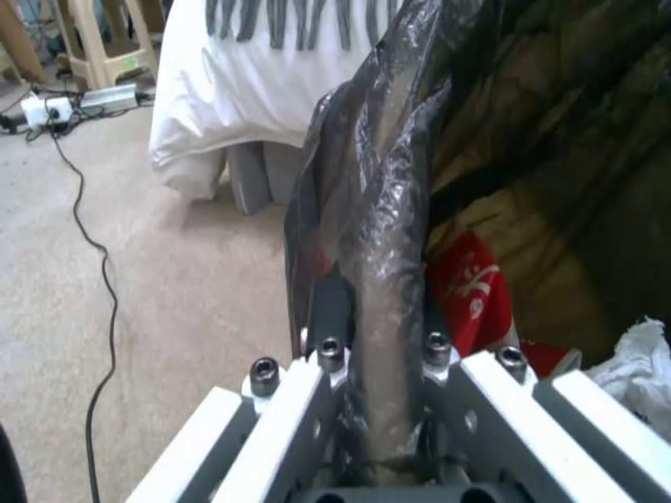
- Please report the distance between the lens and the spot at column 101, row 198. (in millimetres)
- about 1130 millimetres
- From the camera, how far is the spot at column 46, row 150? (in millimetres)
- about 1401 millimetres
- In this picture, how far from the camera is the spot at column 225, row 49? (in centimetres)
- about 75.6 centimetres
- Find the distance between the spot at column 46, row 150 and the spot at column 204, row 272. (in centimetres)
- about 107.9 centimetres
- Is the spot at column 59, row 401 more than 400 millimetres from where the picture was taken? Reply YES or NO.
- YES
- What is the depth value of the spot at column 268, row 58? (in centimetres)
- about 71.5 centimetres
